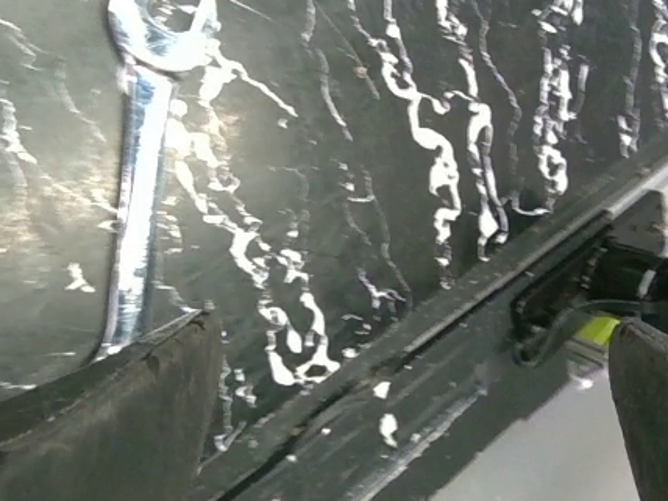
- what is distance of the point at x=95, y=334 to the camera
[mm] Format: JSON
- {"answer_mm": 341}
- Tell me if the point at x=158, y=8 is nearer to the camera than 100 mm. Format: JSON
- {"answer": false}
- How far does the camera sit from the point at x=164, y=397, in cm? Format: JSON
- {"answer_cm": 12.1}
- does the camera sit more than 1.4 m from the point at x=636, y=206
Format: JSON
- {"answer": false}
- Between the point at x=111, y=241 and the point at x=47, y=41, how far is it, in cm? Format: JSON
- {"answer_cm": 9.1}
